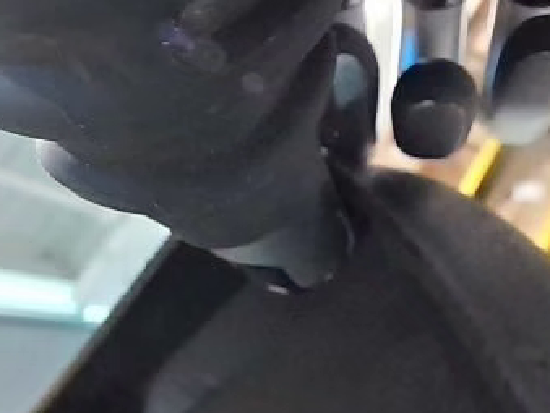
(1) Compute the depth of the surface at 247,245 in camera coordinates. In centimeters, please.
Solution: 9.9 centimeters.
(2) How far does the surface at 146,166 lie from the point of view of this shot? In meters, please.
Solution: 0.075 meters.
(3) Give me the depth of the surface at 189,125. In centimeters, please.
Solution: 6.8 centimeters.
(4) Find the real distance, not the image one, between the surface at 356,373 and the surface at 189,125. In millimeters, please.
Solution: 76 millimeters.
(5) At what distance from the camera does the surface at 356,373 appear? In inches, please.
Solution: 4.6 inches.
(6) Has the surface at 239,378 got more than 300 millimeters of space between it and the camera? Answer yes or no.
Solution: No.
